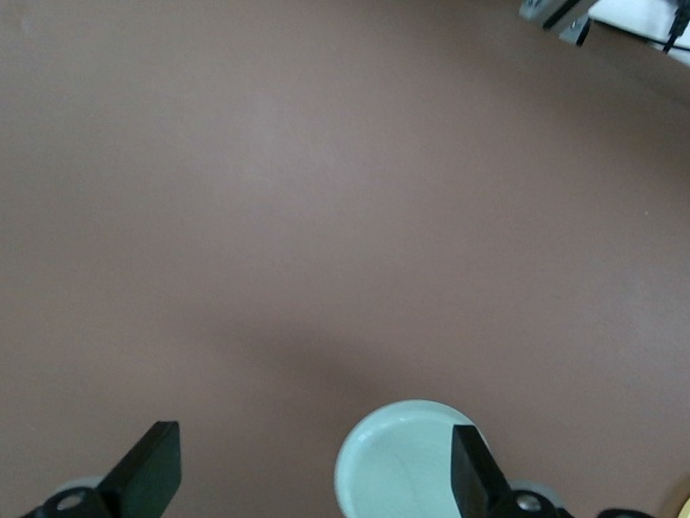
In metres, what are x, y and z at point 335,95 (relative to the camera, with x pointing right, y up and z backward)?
(-0.010, 0.178, -0.502)

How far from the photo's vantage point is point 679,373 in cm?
53.5

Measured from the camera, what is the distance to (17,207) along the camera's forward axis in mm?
494

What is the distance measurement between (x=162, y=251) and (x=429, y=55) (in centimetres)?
36.4

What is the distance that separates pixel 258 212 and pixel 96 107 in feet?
0.674

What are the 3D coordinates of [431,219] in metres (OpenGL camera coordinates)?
(0.097, 0.044, -0.514)

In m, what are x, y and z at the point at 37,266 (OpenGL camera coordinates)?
(-0.336, -0.008, -0.499)

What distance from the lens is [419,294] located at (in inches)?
20.40

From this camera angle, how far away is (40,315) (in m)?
0.502

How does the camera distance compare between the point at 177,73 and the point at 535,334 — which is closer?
the point at 177,73

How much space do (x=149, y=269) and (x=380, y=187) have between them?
270mm

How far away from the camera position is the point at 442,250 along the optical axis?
1.694 ft

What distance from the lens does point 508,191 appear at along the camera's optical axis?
516mm

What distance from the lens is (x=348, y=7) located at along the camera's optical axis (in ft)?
1.633

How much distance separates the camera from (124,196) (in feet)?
1.636

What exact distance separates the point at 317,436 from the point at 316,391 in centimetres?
5.3

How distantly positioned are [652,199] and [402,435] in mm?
390

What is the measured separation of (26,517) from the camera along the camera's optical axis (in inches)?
4.19

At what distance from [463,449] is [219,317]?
0.416m
